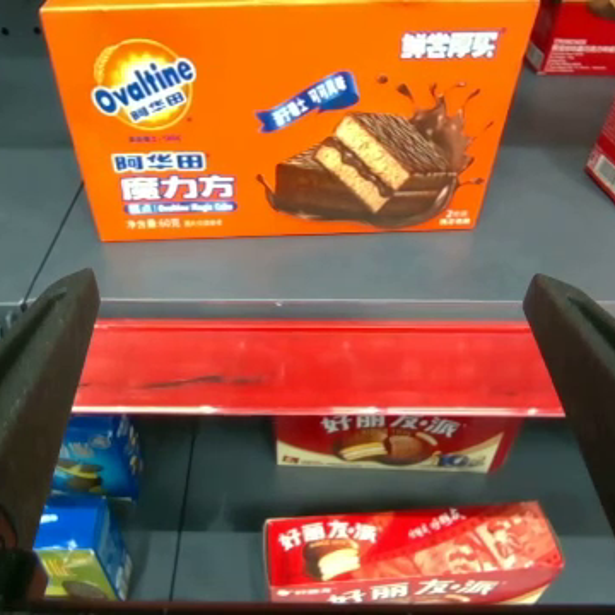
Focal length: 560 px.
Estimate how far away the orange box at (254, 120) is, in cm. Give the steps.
Physical span ~ 17.6 cm
Endpoints: (69, 120), (504, 120)
Span in pixels = 504 - 69 = 435 px
Distance = focal length * physical span / span in pixels = 560 * 17.6 / 435 = 22.7 cm
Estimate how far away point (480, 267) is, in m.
0.244
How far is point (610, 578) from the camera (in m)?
0.550
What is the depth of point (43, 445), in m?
0.092
